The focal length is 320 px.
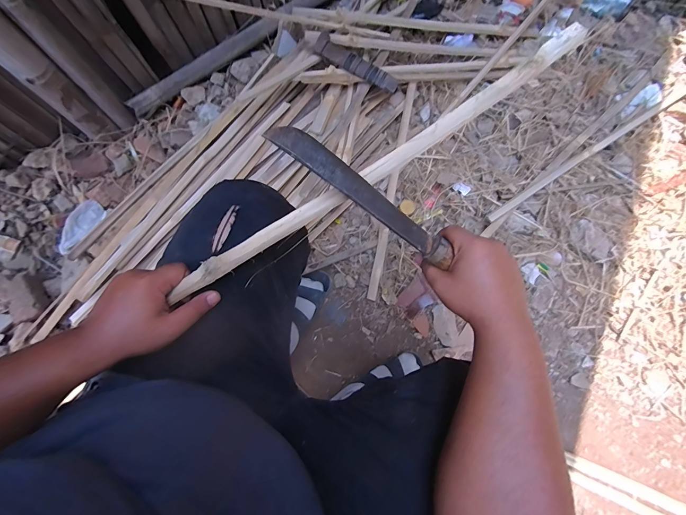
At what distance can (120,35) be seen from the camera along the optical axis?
719 millimetres

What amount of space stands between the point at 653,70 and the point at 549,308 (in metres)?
0.743

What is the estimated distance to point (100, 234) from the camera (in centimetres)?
74.5

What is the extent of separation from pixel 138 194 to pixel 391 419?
0.763 meters

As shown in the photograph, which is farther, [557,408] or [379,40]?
[379,40]

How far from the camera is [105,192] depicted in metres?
0.799

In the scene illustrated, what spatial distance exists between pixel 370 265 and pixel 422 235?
0.422 metres

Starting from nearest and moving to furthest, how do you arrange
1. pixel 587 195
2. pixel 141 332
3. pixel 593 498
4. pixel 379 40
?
1. pixel 141 332
2. pixel 593 498
3. pixel 587 195
4. pixel 379 40

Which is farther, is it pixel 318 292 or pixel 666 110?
pixel 666 110

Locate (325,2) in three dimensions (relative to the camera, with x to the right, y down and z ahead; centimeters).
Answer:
(-5.3, -77.1, 97.3)

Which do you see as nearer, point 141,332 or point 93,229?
point 141,332

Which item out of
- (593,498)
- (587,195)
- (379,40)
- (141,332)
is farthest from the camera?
(379,40)

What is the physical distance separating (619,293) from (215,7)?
119.9 centimetres

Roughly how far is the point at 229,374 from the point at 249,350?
35 mm

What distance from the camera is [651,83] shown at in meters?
0.876

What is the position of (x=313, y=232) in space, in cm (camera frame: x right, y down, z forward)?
(-7.4, -6.2, 80.4)

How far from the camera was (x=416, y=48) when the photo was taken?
92.9cm

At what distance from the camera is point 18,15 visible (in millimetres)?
576

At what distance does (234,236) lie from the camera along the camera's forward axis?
39.8 cm

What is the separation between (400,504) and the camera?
0.349 metres

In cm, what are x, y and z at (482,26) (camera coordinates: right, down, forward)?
(40.2, -66.6, 92.9)

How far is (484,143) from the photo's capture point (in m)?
0.853

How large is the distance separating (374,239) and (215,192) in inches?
18.13
